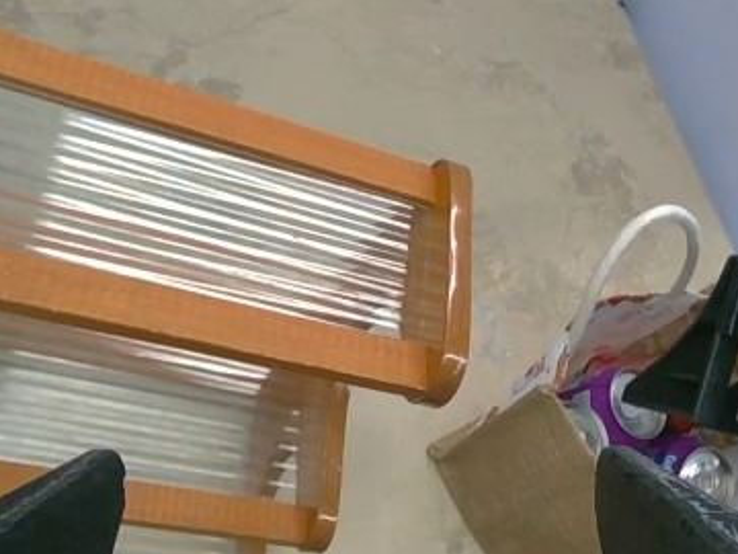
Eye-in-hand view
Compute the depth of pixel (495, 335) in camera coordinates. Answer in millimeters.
691 mm from the camera.
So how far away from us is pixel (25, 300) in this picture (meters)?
0.262 m.
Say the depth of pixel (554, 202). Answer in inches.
I'd say 30.9 in.
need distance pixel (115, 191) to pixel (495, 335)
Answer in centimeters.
roughly 44.7 cm
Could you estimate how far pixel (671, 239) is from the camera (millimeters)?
830 mm from the camera.
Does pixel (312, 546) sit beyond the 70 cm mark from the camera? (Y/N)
N
